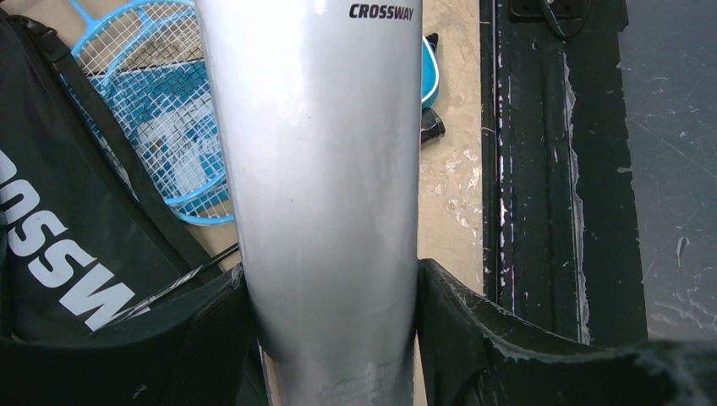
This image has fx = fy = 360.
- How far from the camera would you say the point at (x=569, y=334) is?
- 28.2 cm
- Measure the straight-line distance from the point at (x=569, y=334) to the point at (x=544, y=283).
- 4.1 cm
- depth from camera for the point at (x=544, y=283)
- 29.6 cm
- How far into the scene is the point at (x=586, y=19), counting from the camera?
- 35.5 cm
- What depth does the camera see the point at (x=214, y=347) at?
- 10.2 cm
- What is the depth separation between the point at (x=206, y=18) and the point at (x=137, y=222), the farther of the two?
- 24.0 cm
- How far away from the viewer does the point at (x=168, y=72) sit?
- 37.0 cm
